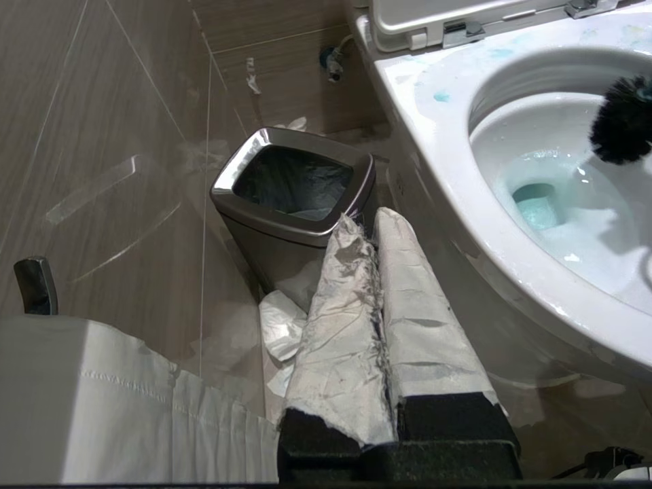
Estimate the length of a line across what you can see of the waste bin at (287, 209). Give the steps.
Actual size ~ 25.4 cm
Endpoints: (247, 261), (341, 143)
Apparent size = sqrt((341 - 247)**2 + (261 - 143)**2) = 151 px
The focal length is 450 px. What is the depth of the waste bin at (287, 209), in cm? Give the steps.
Depth = focal length * actual size / apparent size = 450 * 25.4 / 151 = 75.7 cm
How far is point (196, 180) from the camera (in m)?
0.688
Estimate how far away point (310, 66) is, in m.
1.002
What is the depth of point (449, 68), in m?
0.566
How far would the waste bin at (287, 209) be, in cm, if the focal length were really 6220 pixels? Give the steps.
Depth = focal length * actual size / apparent size = 6220 * 25.4 / 151 = 1046.3 cm
